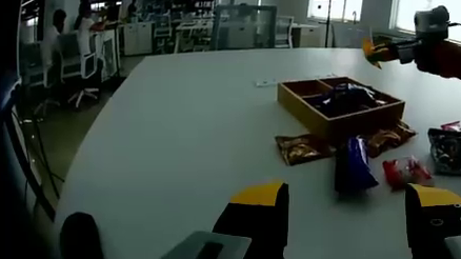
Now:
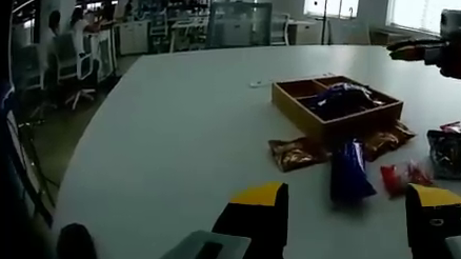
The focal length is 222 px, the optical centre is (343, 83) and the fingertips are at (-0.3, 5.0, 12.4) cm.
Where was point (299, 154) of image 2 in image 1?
[305, 149]
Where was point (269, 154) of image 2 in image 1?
[276, 148]
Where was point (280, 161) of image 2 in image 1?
[286, 155]
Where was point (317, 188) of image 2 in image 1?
[321, 182]
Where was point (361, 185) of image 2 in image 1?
[364, 178]
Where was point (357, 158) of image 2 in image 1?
[361, 153]
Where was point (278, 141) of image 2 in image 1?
[284, 137]
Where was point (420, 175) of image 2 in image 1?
[421, 170]
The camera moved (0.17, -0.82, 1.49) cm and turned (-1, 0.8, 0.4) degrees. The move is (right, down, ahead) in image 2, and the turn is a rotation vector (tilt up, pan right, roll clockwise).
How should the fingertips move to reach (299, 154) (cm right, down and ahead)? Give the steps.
In image 1: (305, 149)
Lens distortion: small
With the camera's turn undone = (305, 149) rotated by (1, -0.8, -0.4) degrees = (302, 145)
Shift in y = 145 - 154 = -9 px, too small to triangulate
Depth by eye ≈ 30.3 cm
Right of the camera ≈ -6.4 cm
Down from the camera ≈ 10.1 cm
From the fingertips = (right, down, depth) - fingertips = (-6.4, 10.1, 30.3) - (-0.3, 5.0, 12.4) = (-6.1, 5.1, 17.9) cm
If I closed now, would that point be between the fingertips? no
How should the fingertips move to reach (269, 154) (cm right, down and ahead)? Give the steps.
In image 1: (276, 148)
Lens distortion: small
With the camera's turn undone = (276, 148) rotated by (1, -0.8, -0.4) degrees = (273, 145)
Shift in y = 145 - 154 = -9 px, too small to triangulate
Depth by eye ≈ 30.4 cm
Right of the camera ≈ -11.0 cm
Down from the camera ≈ 10.4 cm
From the fingertips = (right, down, depth) - fingertips = (-11.0, 10.4, 30.4) - (-0.3, 5.0, 12.4) = (-10.7, 5.4, 18.0) cm
If I closed now, would that point be between the fingertips? no
